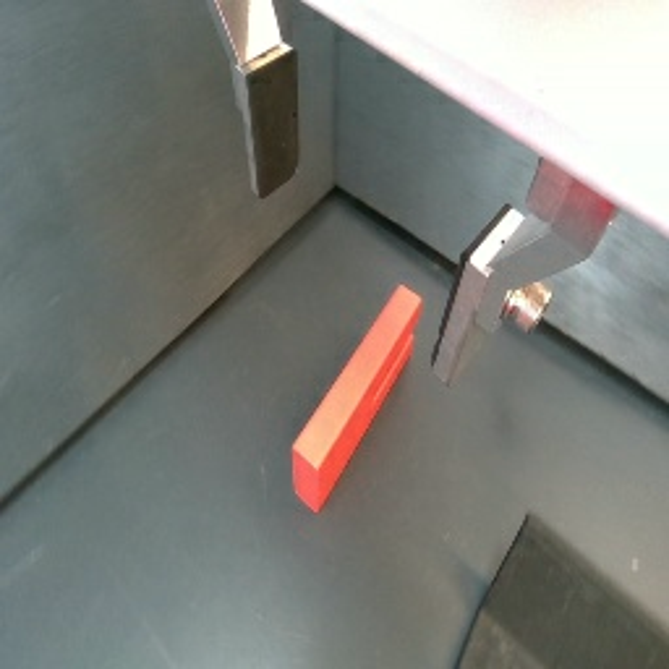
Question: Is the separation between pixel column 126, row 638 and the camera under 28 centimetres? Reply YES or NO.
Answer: YES

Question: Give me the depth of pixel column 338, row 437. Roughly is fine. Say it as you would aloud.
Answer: Nineteen centimetres

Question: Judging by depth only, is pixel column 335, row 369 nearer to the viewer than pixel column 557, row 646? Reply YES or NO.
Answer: NO

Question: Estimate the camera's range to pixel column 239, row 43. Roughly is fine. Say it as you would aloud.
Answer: Fourteen centimetres

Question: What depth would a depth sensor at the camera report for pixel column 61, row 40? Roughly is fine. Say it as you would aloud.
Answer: Twenty-two centimetres

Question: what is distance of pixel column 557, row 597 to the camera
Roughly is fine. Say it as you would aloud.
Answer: Seventeen centimetres

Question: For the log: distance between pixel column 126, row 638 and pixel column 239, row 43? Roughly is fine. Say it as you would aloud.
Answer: Nineteen centimetres

